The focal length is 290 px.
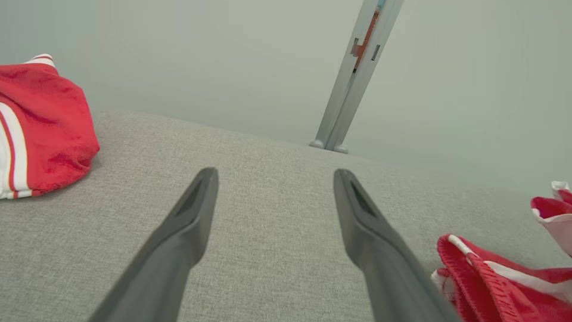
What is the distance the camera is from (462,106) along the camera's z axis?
73.1cm

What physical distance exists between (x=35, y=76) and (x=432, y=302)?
1.219 feet

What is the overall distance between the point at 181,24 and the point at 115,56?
0.179 m

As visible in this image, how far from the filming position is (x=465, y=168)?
2.721ft

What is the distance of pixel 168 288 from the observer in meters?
0.065

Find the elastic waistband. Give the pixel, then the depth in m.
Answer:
(472, 282), 0.238 m

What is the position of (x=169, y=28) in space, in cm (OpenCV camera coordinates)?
(-25.5, -29.1, 61.5)

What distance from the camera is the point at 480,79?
0.697 meters

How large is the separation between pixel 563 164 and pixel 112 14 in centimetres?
122.3

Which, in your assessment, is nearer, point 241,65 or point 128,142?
point 128,142

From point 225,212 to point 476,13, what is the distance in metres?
0.677

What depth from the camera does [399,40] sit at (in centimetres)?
64.6

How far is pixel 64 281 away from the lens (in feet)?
0.609

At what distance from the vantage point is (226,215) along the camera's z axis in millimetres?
273

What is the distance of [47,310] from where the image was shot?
16.9cm

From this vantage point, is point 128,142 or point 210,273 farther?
point 128,142

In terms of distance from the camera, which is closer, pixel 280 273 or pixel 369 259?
pixel 369 259

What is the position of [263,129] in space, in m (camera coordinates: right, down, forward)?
(-0.060, -0.084, 0.749)
